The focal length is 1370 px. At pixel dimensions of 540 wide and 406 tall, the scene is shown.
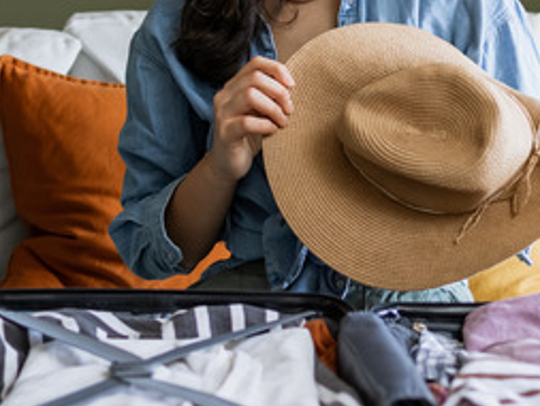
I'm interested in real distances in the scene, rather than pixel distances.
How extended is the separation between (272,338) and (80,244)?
4.12 feet

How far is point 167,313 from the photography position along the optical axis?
102 centimetres

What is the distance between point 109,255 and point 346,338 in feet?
4.22

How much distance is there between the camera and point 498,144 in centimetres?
109

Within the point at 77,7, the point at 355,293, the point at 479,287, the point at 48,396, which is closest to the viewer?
the point at 48,396

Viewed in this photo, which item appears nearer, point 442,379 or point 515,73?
point 442,379

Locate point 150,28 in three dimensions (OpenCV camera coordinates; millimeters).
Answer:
(-130, -191, 1516)

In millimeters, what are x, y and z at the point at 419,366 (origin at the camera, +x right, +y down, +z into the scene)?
(98, 107, 902)

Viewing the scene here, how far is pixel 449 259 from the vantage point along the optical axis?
1128 mm

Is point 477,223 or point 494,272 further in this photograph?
point 494,272

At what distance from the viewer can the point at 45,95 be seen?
222 centimetres

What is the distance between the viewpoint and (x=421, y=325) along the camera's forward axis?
0.99 metres

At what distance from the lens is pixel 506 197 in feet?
3.75

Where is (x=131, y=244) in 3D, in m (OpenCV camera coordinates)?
(-0.15, 0.04, 1.48)

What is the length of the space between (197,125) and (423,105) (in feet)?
1.45

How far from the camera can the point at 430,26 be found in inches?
58.1

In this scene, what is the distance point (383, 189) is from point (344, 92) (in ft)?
0.31

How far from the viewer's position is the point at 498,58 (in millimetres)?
1494

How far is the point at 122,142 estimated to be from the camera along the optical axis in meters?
1.52

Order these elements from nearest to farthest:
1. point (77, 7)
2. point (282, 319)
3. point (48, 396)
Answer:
point (48, 396), point (282, 319), point (77, 7)

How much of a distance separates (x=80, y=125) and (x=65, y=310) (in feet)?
3.93

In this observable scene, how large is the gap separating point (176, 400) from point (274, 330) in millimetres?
171

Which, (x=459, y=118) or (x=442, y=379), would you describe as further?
(x=459, y=118)
